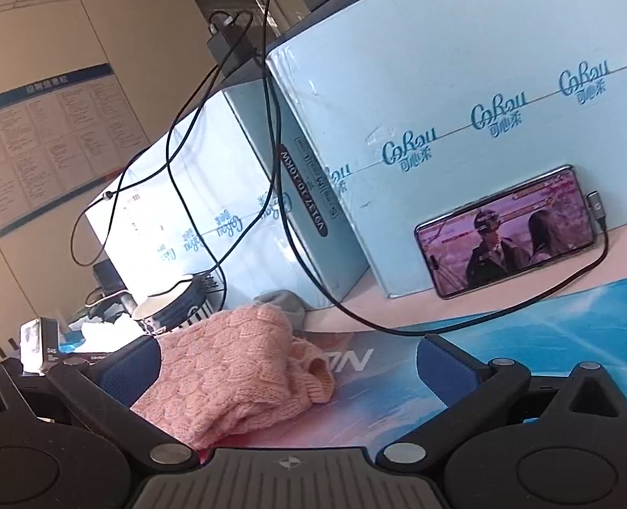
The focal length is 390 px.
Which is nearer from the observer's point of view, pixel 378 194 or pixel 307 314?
pixel 378 194

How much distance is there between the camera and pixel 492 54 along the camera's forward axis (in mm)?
272

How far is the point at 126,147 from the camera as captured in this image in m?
2.202

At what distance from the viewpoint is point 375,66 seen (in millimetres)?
311

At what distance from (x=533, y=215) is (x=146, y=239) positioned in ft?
1.789

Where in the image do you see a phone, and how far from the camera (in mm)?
(507, 232), 318 mm

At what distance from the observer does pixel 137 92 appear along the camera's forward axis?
2.323 metres

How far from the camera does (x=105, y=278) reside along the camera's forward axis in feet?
2.468

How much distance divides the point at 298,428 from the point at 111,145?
7.659ft

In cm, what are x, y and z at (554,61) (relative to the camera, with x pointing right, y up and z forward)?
(20.1, 15.5, 25.4)

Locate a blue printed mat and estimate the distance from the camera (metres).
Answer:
(593, 330), 0.214 metres

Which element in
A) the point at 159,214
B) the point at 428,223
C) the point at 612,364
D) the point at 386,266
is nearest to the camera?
the point at 612,364

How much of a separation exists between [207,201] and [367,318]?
24.2 cm

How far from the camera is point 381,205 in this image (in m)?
0.364

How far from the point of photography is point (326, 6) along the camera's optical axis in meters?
0.348

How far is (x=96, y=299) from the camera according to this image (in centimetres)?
77.8

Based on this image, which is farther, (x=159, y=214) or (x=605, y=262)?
(x=159, y=214)

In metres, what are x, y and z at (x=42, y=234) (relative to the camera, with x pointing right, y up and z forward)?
(-1.394, 0.097, 1.713)

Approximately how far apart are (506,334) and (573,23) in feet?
0.846
